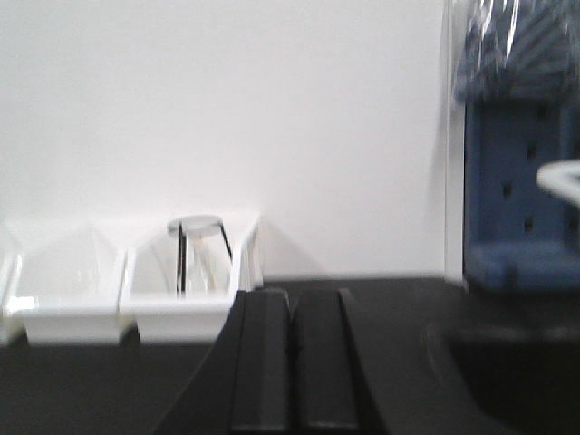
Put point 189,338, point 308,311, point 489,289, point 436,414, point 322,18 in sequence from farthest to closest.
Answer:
point 322,18
point 489,289
point 189,338
point 308,311
point 436,414

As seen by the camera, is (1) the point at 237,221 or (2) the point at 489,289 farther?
(1) the point at 237,221

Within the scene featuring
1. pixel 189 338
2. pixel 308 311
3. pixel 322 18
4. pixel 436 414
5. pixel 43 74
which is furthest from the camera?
pixel 43 74

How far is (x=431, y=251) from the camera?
764 mm

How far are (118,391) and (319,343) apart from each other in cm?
47.7

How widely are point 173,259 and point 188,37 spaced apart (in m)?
0.358

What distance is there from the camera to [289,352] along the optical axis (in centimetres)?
8.9

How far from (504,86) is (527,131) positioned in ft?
0.357

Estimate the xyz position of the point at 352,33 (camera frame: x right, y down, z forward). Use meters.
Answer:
(0.099, -0.267, 0.710)

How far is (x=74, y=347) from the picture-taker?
600mm

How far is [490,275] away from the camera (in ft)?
2.140

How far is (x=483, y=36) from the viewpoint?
61.8 centimetres

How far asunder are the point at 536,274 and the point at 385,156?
27.8cm

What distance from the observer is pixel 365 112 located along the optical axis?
732 millimetres

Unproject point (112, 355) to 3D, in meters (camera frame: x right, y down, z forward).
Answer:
(-0.221, 0.192, 0.572)

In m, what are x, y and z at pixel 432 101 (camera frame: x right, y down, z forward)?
(0.229, -0.161, 0.721)

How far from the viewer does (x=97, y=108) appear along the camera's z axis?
76.3cm

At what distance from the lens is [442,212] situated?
0.752 m

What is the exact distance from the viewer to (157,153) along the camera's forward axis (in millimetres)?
772

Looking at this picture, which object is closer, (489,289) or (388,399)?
(388,399)

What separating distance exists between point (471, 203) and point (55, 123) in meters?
0.700

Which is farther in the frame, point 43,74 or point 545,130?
point 43,74

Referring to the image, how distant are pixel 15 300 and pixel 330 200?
1.565 ft
